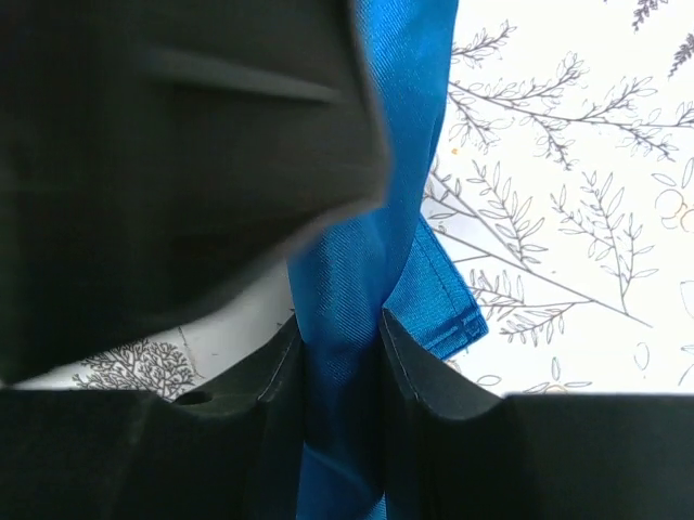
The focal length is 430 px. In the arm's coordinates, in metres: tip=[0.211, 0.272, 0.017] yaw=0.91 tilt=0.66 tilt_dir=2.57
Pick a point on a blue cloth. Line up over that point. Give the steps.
Blue cloth: at (380, 260)
Going straight down, the gripper lands at: (343, 319)
Error right in the picture ≈ 0.012 m
Error up in the picture ≈ 0.023 m
Picture right, in the arm's axes = (cos(yaw), sin(yaw)) = (cos(0.91), sin(0.91)) = (0.614, 0.790)
Picture up, in the arm's axes = (-sin(yaw), cos(yaw)) = (-0.790, 0.614)
Move = error right · picture right + error up · picture up = 0.012 · (0.614, 0.790) + 0.023 · (-0.790, 0.614) = (-0.011, 0.024) m
Target = tip + move = (0.211, 0.272) + (-0.011, 0.024) = (0.200, 0.296) m
Distance to move = √((-0.011)² + 0.024²) = 0.026 m
Already lined up (within 0.02 m)? 0.026 ≥ 0.02, so no
